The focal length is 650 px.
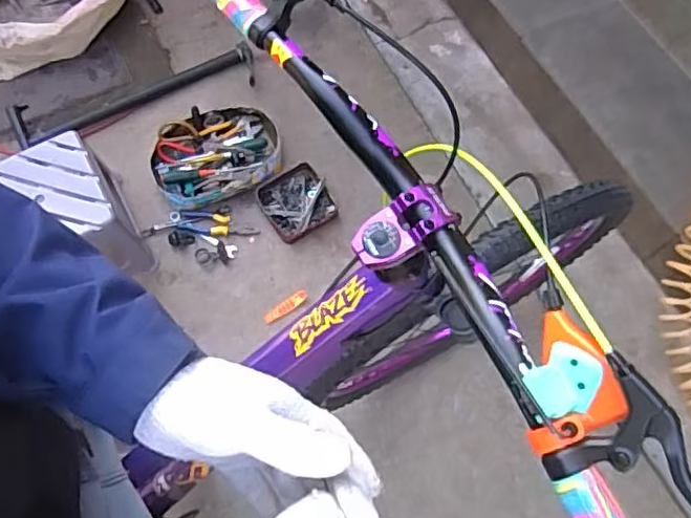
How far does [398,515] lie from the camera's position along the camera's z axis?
47.07 inches

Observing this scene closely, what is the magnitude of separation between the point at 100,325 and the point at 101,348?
0.047 feet

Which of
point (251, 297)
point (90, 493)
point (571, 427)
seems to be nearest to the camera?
point (571, 427)

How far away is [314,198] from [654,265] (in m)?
0.780

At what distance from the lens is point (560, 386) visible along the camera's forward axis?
17.66 inches

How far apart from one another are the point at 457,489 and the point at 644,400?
979 millimetres

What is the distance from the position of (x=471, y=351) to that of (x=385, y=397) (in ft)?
0.686

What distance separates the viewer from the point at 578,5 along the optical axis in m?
1.582

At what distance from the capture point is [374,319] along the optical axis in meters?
0.682

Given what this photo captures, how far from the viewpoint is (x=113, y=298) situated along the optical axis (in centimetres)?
41.1

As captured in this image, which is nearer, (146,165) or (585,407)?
(585,407)

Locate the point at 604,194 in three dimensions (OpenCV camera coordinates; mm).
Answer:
(364, -95, 946)

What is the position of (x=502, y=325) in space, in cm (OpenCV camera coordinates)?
(10.9, 4.5, 47.1)

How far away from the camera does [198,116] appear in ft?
5.037

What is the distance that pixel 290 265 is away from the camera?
150.7 centimetres

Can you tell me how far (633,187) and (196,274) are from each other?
0.993 meters

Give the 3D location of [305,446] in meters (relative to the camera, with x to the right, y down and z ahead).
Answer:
(-0.025, 0.111, 0.399)

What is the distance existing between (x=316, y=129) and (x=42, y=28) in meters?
0.743

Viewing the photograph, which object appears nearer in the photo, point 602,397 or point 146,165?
point 602,397

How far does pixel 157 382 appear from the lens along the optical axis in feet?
1.261

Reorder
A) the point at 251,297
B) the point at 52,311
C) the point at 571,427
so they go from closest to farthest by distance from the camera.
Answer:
1. the point at 52,311
2. the point at 571,427
3. the point at 251,297

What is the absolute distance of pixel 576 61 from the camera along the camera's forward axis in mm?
1535

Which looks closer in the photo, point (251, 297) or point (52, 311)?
point (52, 311)
